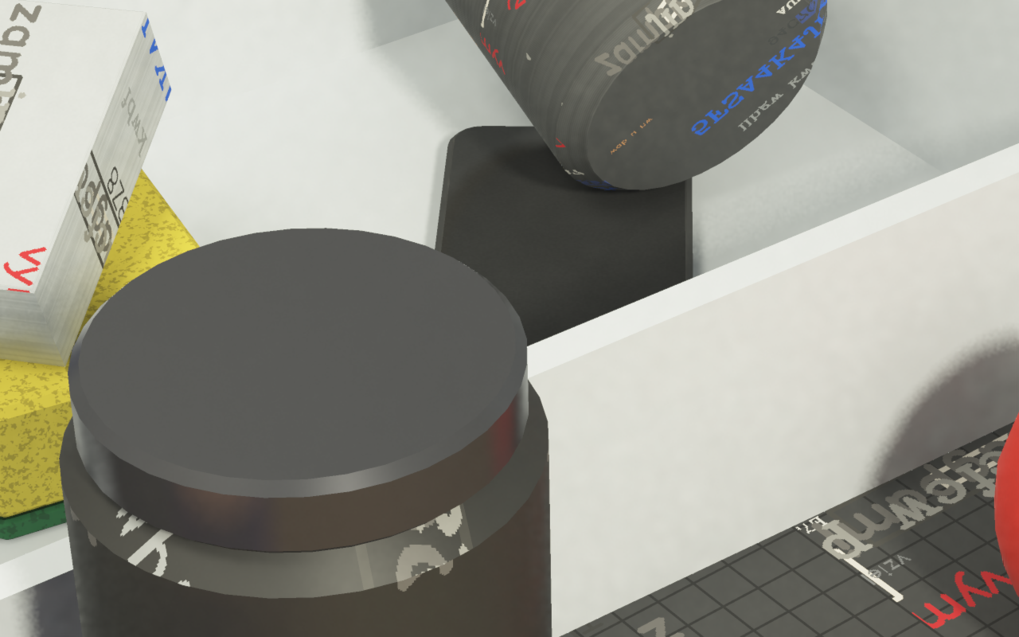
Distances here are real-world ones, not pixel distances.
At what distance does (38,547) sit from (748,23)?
0.224 metres

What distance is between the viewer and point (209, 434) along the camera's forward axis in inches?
18.41

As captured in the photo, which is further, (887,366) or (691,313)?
(887,366)

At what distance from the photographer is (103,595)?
485 mm

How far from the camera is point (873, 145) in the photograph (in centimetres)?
81.4

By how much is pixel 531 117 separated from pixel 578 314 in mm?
58

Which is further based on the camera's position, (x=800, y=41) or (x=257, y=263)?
(x=800, y=41)

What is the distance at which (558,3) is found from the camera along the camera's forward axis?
73.1 centimetres

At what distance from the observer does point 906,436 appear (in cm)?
68.7

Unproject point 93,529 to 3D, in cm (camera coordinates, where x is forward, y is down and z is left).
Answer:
(47.9, 3.5, 7.0)

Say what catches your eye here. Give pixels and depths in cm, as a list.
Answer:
- jar [307, 447]: 46.4 cm

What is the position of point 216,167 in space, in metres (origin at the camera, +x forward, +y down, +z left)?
(0.812, -0.043, 0.083)

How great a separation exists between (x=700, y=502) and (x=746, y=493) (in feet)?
0.045

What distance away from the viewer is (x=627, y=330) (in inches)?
24.22

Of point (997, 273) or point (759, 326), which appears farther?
point (997, 273)

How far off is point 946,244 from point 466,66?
23.3cm

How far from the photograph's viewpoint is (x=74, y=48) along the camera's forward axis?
687 millimetres

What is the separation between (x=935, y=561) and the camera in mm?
666
